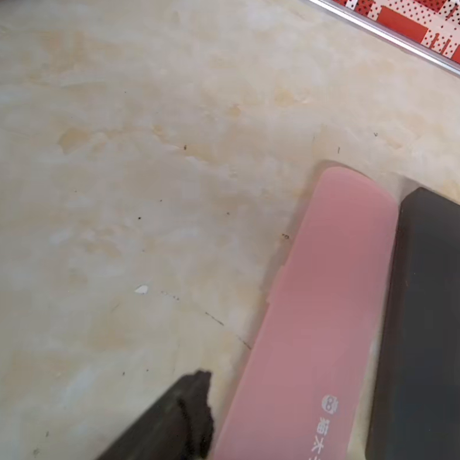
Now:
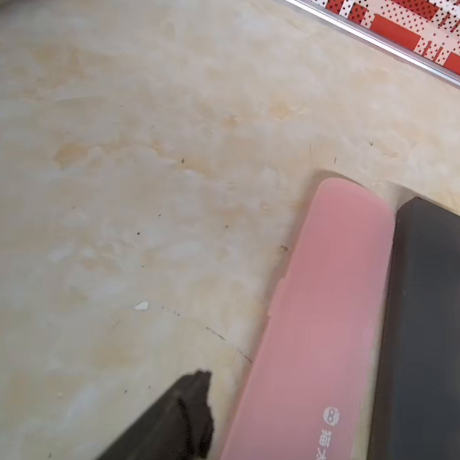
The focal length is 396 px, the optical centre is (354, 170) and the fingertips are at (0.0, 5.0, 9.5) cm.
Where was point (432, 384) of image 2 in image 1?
[433, 377]
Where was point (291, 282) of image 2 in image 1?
[291, 271]
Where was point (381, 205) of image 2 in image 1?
[384, 196]
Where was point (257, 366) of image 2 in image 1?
[256, 353]
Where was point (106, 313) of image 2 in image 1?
[106, 296]
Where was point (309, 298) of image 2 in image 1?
[310, 287]
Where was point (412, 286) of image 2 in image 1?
[414, 277]
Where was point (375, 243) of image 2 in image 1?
[378, 233]
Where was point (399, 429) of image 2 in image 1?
[398, 422]
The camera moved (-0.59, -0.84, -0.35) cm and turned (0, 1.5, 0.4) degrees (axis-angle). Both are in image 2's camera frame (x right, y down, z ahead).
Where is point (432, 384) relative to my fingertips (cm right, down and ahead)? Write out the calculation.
In image 1: (433, 377)
Lens distortion: small, but non-square pixels can throw off triangulation
Depth ~ 27.6 cm
Right of the camera ~ 5.4 cm
Down from the camera ~ 14.0 cm
From the fingertips = (right, down, depth) - fingertips = (5.4, 14.0, 27.6) - (0.0, 5.0, 9.5) = (5.4, 9.0, 18.1) cm
Would closing now pinch that exact spot? no
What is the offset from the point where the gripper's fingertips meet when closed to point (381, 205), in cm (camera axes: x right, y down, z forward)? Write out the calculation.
In image 1: (384, 196)
Lens distortion: small
With the camera's turn undone = (384, 196) rotated by (0, -1.5, -0.4) degrees = (374, 196)
Shift in y = 196 - 205 = -9 px, too small to triangulate
Depth ~ 34.6 cm
Right of the camera ~ 2.3 cm
Down from the camera ~ 2.9 cm
From the fingertips = (right, down, depth) - fingertips = (2.3, 2.9, 34.6) - (0.0, 5.0, 9.5) = (2.3, -2.1, 25.1) cm
Would closing now pinch that exact spot? no
